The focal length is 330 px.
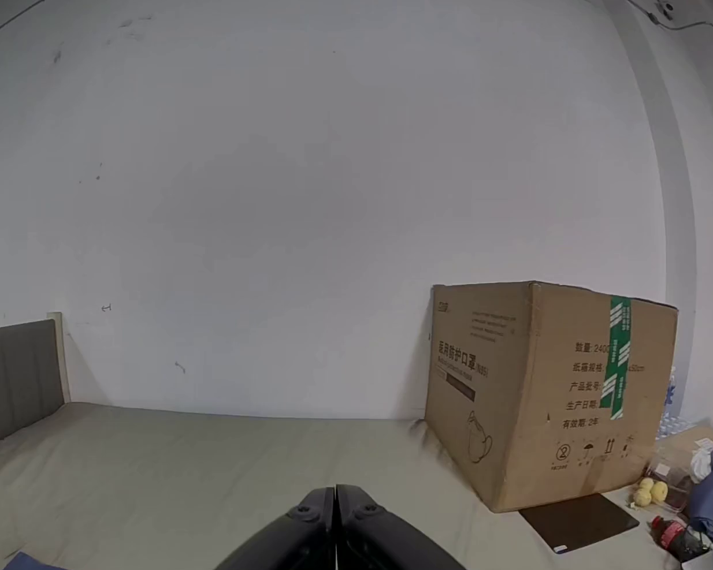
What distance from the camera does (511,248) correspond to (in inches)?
47.21

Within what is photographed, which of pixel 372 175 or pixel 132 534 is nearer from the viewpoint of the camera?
pixel 132 534

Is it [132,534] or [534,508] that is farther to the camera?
[534,508]

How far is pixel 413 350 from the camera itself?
115.9cm

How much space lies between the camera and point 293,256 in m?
1.129

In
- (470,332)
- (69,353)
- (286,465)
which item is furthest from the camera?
(69,353)

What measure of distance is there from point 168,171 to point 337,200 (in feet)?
2.165

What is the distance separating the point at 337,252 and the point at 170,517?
3.060 ft

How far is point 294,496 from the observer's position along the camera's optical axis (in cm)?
59.6

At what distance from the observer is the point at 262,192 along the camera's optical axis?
44.27 inches

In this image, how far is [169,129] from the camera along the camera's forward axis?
1.096 meters

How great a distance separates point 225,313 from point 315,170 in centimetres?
60.0

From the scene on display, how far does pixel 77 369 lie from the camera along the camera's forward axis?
101.8cm

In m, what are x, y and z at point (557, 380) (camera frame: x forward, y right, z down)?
(0.564, 0.408, 0.174)

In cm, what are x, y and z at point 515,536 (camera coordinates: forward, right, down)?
(46.2, 32.6, 47.2)

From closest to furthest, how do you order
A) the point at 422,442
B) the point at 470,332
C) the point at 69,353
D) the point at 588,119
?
the point at 470,332, the point at 422,442, the point at 69,353, the point at 588,119

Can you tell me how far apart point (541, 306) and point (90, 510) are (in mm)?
1005

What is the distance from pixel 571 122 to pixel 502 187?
23.10 inches

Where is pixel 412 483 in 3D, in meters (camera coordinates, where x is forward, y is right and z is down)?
(0.682, 0.141, 0.469)

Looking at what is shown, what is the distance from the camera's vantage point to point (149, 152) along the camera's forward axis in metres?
1.086

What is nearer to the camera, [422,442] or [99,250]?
[422,442]

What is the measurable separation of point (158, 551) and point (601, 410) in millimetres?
948

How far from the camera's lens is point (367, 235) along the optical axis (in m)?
1.155
